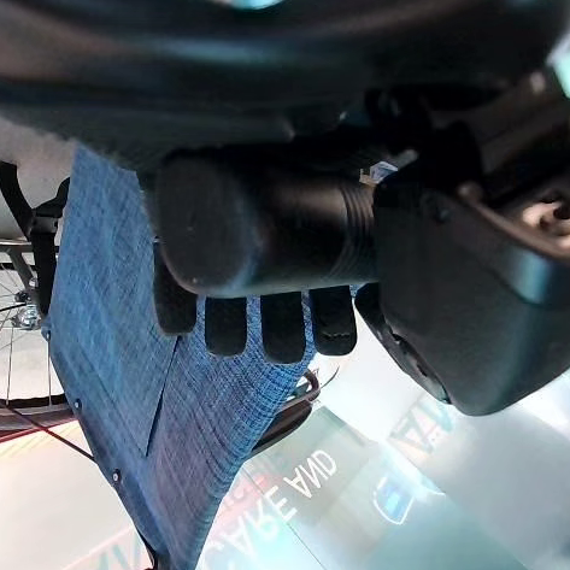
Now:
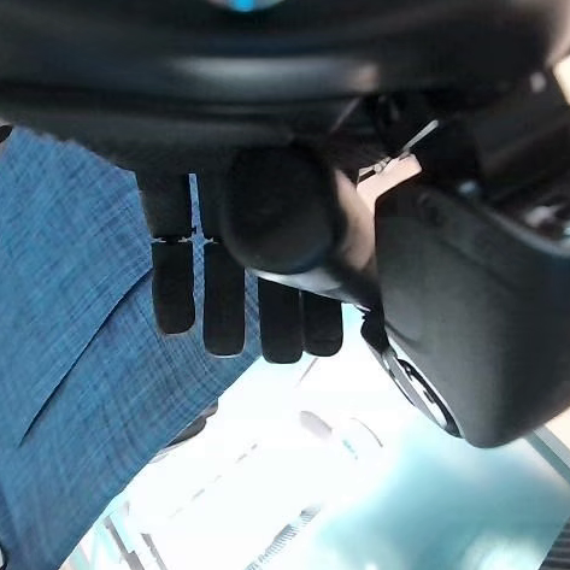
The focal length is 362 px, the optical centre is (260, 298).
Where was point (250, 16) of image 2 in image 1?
on the gripper
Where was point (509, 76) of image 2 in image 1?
on the gripper
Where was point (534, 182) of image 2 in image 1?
on the gripper
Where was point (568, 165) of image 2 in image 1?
on the gripper
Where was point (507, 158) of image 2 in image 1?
on the gripper
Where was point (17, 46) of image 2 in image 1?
on the gripper
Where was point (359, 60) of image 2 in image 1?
on the gripper
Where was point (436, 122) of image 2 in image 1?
on the gripper
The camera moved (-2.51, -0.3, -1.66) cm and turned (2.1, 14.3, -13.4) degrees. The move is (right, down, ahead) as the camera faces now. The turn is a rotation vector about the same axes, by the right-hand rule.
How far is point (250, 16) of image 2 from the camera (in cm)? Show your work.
In image 1: it moves with the camera, so can't triangulate
Depth by eye ~ 3.7 cm
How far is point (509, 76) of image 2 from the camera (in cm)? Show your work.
In image 1: it moves with the camera, so can't triangulate
Depth by eye ~ 4.0 cm
